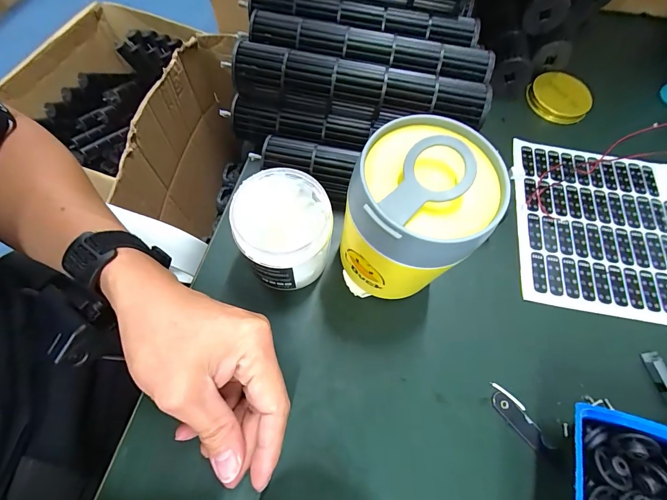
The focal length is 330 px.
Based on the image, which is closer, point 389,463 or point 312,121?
point 389,463

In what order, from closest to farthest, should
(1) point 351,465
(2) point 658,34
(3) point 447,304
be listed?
(1) point 351,465, (3) point 447,304, (2) point 658,34

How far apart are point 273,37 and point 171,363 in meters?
0.288

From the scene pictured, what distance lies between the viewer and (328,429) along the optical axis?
255 mm

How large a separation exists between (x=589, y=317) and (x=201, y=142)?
958 mm

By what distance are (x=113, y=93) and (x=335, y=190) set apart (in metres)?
1.261

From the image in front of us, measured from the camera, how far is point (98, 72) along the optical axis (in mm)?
1140

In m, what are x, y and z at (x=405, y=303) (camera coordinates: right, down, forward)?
(0.062, 0.046, 0.286)

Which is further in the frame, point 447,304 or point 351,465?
point 447,304

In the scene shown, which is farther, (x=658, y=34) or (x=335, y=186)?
(x=658, y=34)

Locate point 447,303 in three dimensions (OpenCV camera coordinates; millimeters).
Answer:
(100, 47, 290)

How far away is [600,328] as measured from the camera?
0.297 m

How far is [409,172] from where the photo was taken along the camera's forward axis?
18.9cm

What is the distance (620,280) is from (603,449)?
16.9cm

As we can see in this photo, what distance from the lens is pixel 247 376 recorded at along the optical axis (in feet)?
0.668

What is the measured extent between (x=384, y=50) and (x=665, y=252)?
0.341 metres

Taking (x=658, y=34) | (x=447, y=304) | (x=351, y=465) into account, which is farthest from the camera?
(x=658, y=34)

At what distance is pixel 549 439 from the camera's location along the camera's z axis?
0.258m

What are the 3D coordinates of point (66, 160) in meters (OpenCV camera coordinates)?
(-0.246, -0.083, 0.303)

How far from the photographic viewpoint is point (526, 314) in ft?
0.978

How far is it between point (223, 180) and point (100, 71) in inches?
25.01

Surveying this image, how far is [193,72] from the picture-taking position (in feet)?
2.776

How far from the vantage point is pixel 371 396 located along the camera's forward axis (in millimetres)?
264
